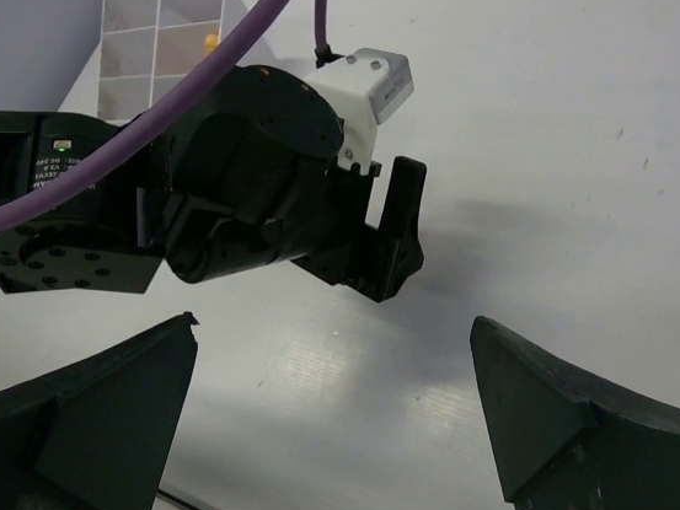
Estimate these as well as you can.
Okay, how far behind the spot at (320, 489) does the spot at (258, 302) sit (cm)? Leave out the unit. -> 10
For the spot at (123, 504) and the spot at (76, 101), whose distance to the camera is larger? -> spot at (76, 101)
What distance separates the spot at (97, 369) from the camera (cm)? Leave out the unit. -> 10
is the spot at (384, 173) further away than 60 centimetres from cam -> no
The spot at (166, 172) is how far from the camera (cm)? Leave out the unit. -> 22
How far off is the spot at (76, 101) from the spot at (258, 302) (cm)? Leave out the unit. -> 54
